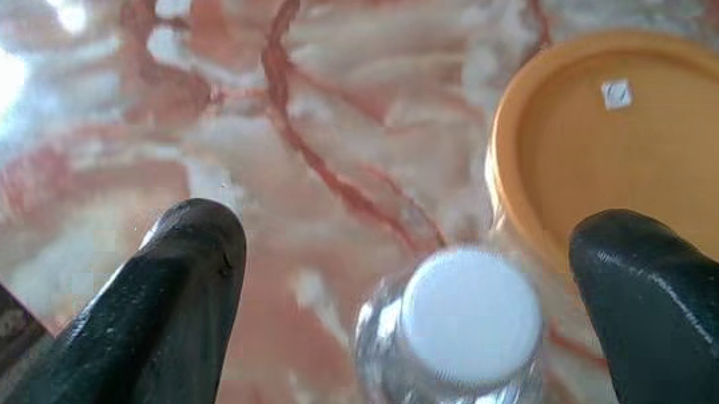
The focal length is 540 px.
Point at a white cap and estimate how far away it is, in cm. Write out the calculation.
Location: (471, 309)
Opposite edges: (419, 266), (520, 367)
Apparent size = √((520 − 419)² + (367 − 266)²) = 143 px
True size ≈ 2.6 cm
Depth = focal length × true size ÷ apparent size = 540 × 2.6 ÷ 143 = 9.8 cm
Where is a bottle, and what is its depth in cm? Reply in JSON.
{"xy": [447, 339], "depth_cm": 9.7}
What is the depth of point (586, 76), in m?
0.22
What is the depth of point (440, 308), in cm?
10.0
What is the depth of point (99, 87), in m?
0.29
